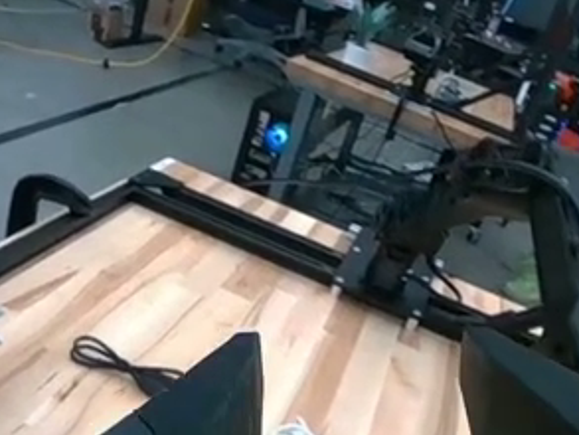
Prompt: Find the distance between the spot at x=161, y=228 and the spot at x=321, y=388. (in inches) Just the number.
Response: 12.7

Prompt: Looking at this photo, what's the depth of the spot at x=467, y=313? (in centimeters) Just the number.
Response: 84.5

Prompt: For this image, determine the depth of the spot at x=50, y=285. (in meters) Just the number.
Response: 0.664

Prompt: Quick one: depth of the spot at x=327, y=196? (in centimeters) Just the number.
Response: 299.8

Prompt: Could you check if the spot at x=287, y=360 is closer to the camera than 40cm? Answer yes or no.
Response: no

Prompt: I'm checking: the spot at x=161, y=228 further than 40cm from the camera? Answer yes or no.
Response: yes

